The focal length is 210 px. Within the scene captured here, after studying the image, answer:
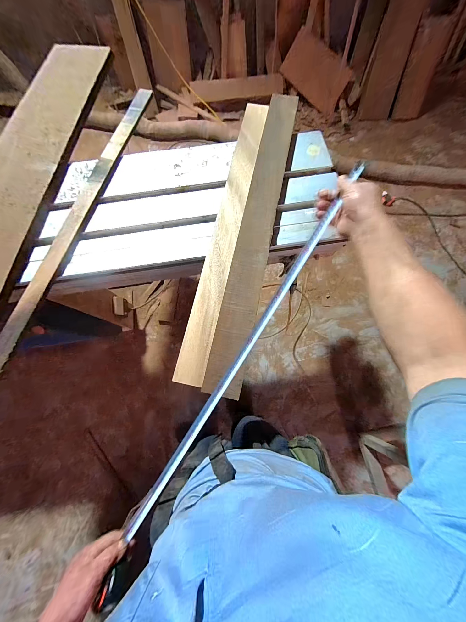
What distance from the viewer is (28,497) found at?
120.9 centimetres

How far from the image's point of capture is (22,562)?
1.13 m

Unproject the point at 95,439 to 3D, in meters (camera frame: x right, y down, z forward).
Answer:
(-0.812, 0.755, 1.261)

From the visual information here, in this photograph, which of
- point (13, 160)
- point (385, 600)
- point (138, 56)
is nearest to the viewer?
point (385, 600)

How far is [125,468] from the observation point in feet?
4.05

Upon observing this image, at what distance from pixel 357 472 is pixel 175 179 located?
5.282 ft

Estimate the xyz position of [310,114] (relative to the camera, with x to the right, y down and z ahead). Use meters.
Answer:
(0.708, -1.796, 1.955)

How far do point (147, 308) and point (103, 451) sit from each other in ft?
2.89

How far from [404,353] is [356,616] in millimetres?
242

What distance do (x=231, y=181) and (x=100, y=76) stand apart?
61.7cm

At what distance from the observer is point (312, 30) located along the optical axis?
5.438ft

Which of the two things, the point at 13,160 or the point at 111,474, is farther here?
the point at 111,474

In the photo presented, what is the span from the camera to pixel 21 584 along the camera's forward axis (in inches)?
43.28

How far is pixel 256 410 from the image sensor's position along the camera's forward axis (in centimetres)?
130.2

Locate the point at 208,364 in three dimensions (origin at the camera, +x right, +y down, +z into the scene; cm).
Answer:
(-5.3, 11.5, 46.3)

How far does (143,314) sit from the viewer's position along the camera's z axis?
4.752ft

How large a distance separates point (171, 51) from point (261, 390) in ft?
8.68

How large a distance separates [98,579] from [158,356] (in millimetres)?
1124

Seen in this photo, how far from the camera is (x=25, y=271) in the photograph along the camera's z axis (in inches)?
21.75

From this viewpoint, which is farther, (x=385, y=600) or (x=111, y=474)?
(x=111, y=474)

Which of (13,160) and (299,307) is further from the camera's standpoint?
(299,307)

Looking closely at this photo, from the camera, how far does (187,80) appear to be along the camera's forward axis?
1.84m

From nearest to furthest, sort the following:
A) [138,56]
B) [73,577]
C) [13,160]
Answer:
[73,577] < [13,160] < [138,56]
